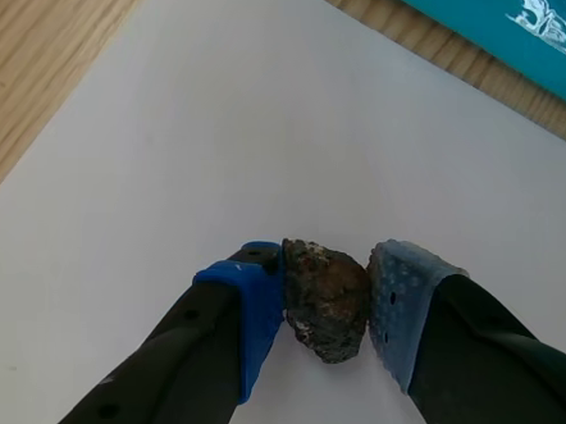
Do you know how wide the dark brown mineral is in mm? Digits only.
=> 22
